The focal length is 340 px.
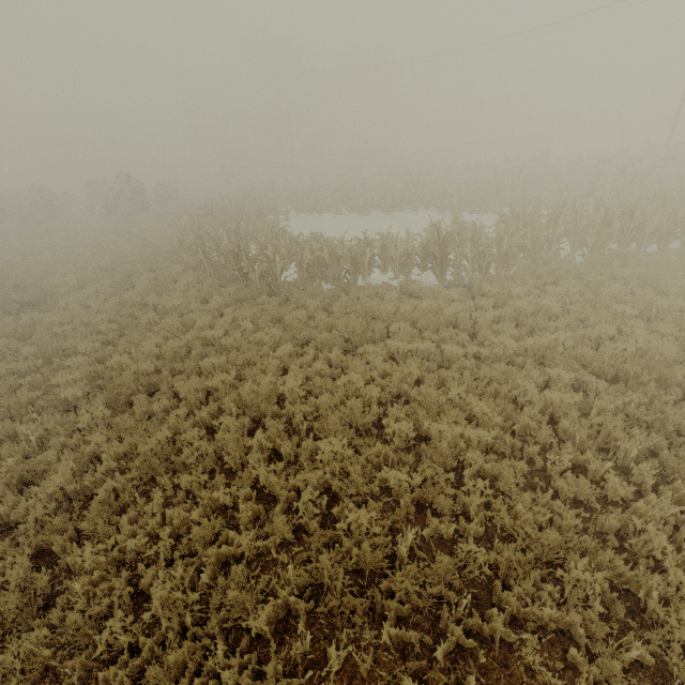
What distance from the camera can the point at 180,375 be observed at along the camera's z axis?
8.95 m

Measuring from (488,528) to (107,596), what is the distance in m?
5.22

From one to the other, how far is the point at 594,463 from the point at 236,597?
539 cm

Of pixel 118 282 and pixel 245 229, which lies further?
pixel 245 229

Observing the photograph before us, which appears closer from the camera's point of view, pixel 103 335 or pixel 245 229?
pixel 103 335

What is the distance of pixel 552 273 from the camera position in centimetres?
1143

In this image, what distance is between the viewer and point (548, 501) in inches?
195

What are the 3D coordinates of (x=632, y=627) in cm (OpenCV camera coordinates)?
(322, 317, 380)

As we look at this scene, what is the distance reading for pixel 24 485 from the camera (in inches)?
251

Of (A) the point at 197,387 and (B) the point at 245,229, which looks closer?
(A) the point at 197,387

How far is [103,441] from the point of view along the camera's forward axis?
6.71 m

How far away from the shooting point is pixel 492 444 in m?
5.86

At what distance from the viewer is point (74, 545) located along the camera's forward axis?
506 cm

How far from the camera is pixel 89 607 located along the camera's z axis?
175 inches

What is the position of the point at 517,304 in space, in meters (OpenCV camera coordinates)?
(4.73, -1.03, 9.26)

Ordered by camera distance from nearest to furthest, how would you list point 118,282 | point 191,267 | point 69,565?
1. point 69,565
2. point 118,282
3. point 191,267

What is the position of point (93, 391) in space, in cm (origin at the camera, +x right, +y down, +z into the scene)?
(-629, 123, 866)

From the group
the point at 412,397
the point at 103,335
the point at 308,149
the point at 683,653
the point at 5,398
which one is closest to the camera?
the point at 683,653

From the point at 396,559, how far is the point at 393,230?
65.9ft

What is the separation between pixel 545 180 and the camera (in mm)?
25828
